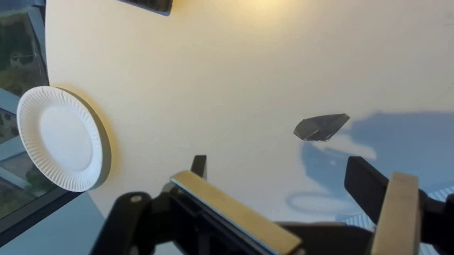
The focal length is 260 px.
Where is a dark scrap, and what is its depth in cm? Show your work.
Pixel: (321, 127)
Edge pixels: (293, 132), (342, 125)
Span in the image = sqrt((342 - 293)^2 + (132 - 125)^2) = 49 px
Actual span: about 6.5 cm
Distance from the camera = focal length * actual span / span in the image = 260 * 6.5 / 49 = 34.5 cm
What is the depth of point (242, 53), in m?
0.36
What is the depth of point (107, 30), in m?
0.42
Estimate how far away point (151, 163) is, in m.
0.49
